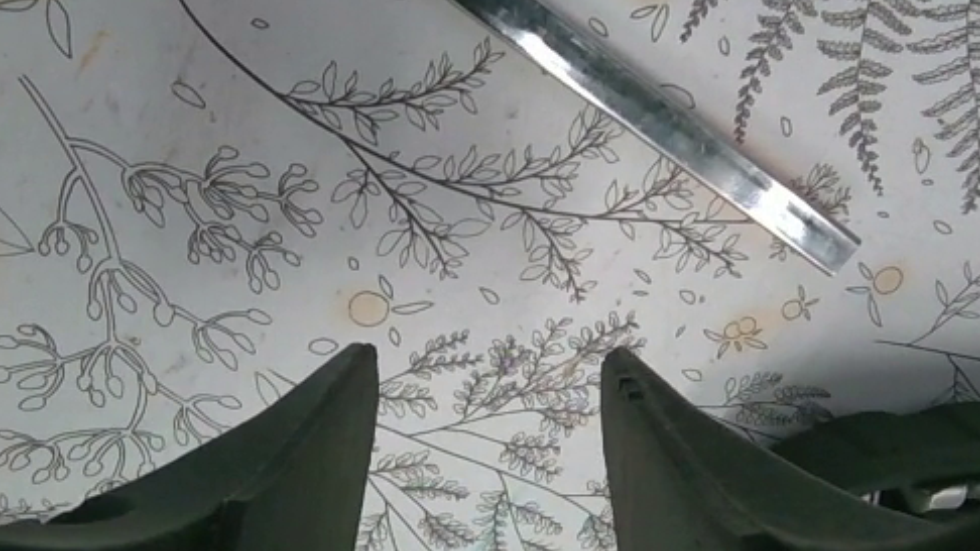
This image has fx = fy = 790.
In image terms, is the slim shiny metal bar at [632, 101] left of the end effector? nope
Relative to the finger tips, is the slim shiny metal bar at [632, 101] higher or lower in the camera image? In the camera image, the slim shiny metal bar at [632, 101] appears higher than the finger tips.
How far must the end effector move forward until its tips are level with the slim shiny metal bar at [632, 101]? 0.051 m more.
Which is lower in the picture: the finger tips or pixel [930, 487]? Pixel [930, 487] is lower in the picture.
